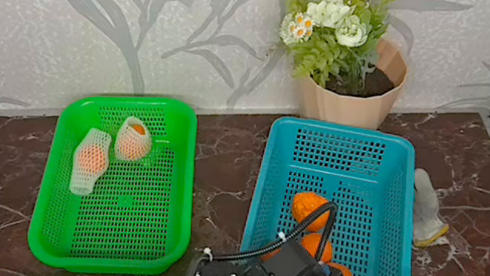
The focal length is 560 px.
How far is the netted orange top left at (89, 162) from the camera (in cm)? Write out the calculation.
Edge pixels: (81, 196), (97, 129)
Actual size: about 13.2 cm
Apparent size = sqrt((97 - 81)^2 + (196 - 129)^2) = 69 px
Distance = focal length * actual size / apparent size = 560 * 13.2 / 69 = 107.1 cm
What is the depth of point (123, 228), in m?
1.038
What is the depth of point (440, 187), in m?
1.105
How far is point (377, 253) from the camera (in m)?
1.001
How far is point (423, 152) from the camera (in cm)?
117.6
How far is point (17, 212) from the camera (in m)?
1.071
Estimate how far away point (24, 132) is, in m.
1.206
